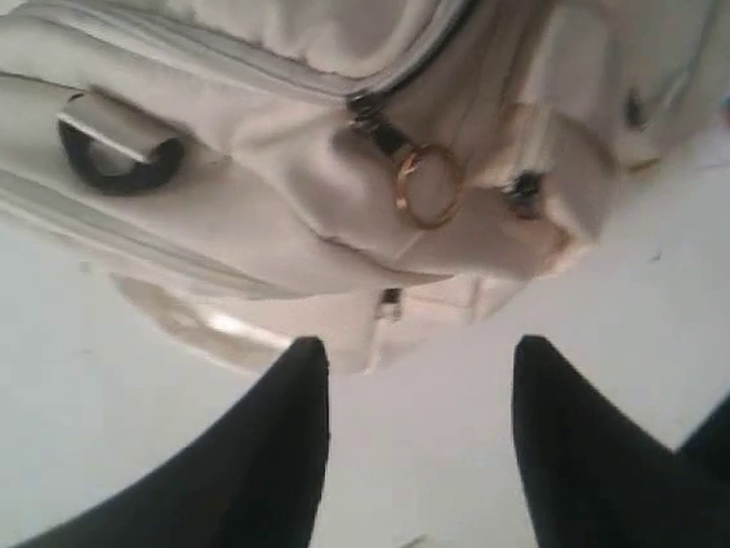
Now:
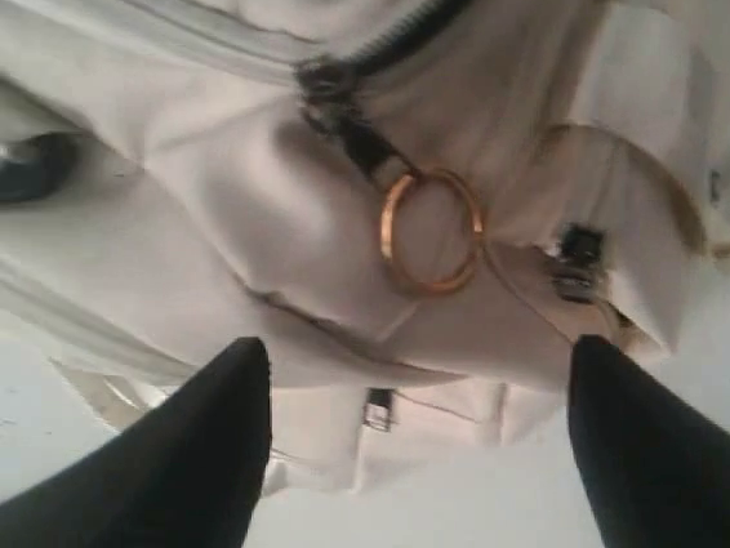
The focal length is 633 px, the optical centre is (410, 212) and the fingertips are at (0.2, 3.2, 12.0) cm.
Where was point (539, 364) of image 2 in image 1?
[503, 261]
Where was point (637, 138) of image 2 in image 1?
[566, 110]
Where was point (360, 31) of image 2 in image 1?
[387, 71]
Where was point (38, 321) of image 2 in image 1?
[173, 267]
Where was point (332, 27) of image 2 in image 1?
[368, 70]
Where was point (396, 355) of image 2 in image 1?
[407, 266]
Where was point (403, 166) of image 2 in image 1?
[410, 147]
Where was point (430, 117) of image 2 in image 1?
[426, 110]
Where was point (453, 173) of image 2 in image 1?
[442, 147]
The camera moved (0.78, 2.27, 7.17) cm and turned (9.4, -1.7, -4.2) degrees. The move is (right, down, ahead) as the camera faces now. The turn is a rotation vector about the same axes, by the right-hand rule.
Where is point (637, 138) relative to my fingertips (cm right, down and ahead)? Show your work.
Match in image 1: (566, 110)
Lens distortion: small
Without the rotation = (566, 110) rotated by (-9.4, 1.7, 4.2) degrees = (587, 227)
Shift in y = 227 − 138 = 89 px
Pixels from centre = 227 − 212 = 15 px
Depth = (focal length × move down − pixels from centre × move ahead) ÷ shift = (633 × 2.27 − 15 × 7.17) ÷ 89 = (1436.91 − 107.55) ÷ 89 = 1329.36 ÷ 89 = 14.9 cm
Right of the camera = (x − centre x) × depth ÷ focal length = (637 − 410) × 14.9 ÷ 633 = 5.3 cm
Down from the camera = (y − centre y) × depth ÷ focal length = (138 − 212) × 14.9 ÷ 633 = -1.7 cm
Offset = (right, down, depth) − fingertips = (5.3, -1.7, 14.9) − (0.2, 3.2, 12.0) = (5.1, -4.9, 2.9) cm
Between the fingers? no
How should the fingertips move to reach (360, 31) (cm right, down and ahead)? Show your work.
Match in image 1: (387, 71)
Lens distortion: small
Without the rotation = (387, 71) rotated by (-9.4, 1.7, 4.2) degrees = (413, 176)
Shift in y = 176 − 31 = 145 px
Pixels from centre = 176 − 212 = -36 px
Depth = (focal length × move down − pixels from centre × move ahead) ÷ shift = (633 × 2.27 − (-36) × 7.17) ÷ 145 = (1436.91 − (-258.12)) ÷ 145 = 1695.03 ÷ 145 = 11.7 cm
Right of the camera = (x − centre x) × depth ÷ focal length = (360 − 410) × 11.7 ÷ 633 = -0.9 cm
Down from the camera = (y − centre y) × depth ÷ focal length = (31 − 212) × 11.7 ÷ 633 = -3.3 cm
Offset = (right, down, depth) − fingertips = (-0.9, -3.3, 11.7) − (0.2, 3.2, 12.0) = (-1.1, -6.5, -0.3) cm
Between the fingers? no
